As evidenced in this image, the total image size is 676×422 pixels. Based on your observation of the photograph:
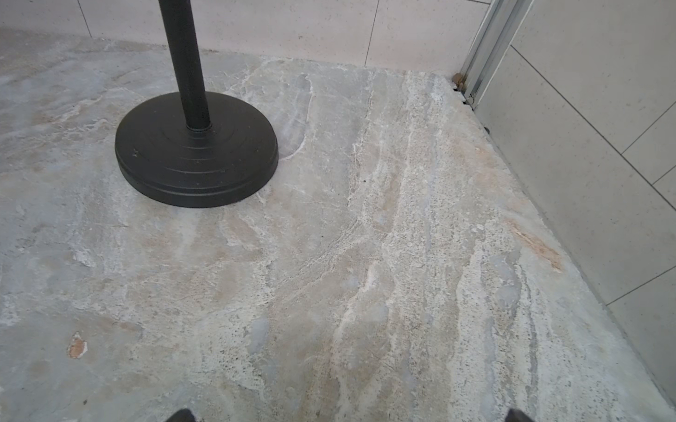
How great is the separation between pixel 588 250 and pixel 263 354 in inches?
11.75

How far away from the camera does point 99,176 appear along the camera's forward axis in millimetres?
222

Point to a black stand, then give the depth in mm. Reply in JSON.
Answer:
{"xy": [196, 158], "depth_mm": 225}

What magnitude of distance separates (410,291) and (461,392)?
2.50 inches

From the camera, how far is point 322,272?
204mm

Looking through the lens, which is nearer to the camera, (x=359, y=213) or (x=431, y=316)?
(x=431, y=316)

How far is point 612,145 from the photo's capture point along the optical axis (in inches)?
10.64

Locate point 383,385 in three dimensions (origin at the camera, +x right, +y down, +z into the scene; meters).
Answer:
(0.026, 0.091, 0.164)

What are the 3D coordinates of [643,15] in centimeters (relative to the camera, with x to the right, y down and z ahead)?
(23.7, -13.9, 25.5)

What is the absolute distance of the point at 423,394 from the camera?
0.165 m

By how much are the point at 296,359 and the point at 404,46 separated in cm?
38.3

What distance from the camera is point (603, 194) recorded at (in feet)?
0.895

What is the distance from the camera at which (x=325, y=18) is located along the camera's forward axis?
38.2 cm

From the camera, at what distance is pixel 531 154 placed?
33.6 centimetres

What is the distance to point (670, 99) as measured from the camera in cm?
23.7

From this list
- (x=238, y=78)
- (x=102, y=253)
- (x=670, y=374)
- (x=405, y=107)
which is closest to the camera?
(x=102, y=253)

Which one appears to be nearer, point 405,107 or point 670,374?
point 670,374

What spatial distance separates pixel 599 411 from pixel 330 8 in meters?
0.418
